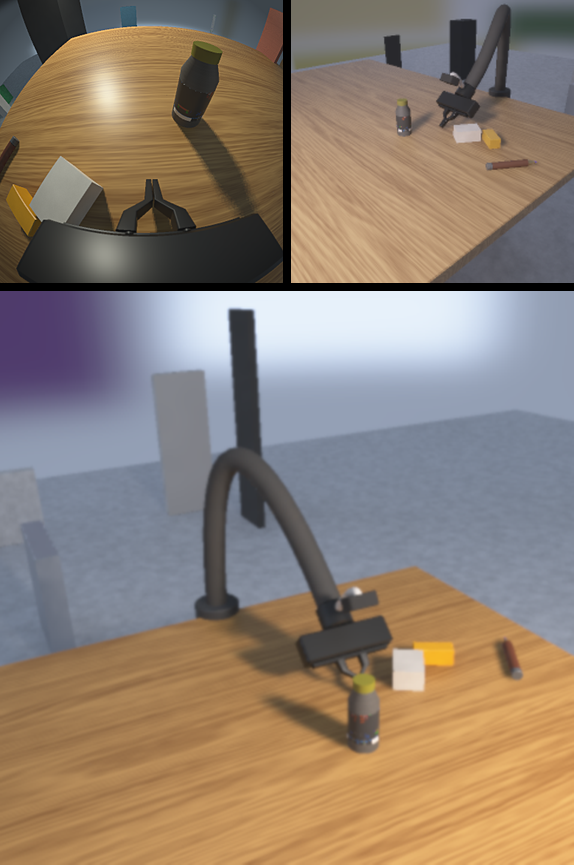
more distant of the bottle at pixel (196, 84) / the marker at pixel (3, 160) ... The marker.
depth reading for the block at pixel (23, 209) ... 9.1 centimeters.
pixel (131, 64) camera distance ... 26.3 centimeters.
